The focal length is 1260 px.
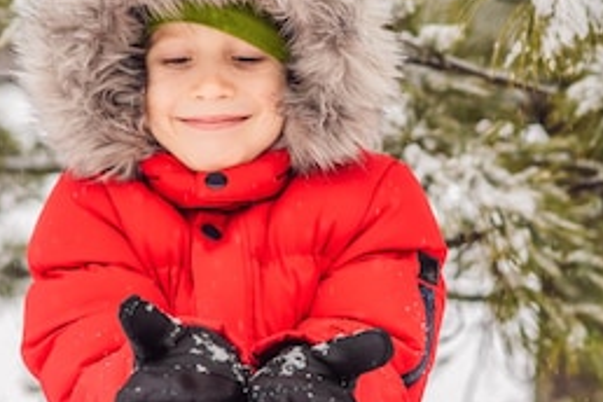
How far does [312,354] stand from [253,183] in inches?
13.8

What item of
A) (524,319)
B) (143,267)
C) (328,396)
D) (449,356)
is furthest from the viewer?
(449,356)

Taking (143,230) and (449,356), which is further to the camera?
(449,356)

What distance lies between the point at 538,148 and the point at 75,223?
1068mm

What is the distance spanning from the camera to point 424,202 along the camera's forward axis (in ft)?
6.10

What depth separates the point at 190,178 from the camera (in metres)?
1.78

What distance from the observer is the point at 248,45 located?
5.91 feet

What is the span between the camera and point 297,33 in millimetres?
1802

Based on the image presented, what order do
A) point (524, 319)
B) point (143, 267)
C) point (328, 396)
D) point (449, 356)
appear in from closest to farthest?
1. point (328, 396)
2. point (143, 267)
3. point (524, 319)
4. point (449, 356)

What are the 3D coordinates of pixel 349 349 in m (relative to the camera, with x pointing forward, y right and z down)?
(1.47, 0.05, 0.17)

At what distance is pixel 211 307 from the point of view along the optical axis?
171 cm

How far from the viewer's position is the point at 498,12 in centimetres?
320

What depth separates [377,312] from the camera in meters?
1.69

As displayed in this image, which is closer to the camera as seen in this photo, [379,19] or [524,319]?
[379,19]

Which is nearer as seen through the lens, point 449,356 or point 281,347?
point 281,347

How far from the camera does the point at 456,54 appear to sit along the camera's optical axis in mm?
2679

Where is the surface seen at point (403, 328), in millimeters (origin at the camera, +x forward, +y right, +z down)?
(1697, 134, 169)

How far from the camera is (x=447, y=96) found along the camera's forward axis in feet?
8.94

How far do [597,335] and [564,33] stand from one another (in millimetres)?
738

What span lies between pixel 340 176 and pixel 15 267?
2.15 metres

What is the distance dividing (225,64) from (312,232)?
27cm

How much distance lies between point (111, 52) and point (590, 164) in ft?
3.77

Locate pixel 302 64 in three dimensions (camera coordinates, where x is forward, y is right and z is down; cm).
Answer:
(181, 0, -20)
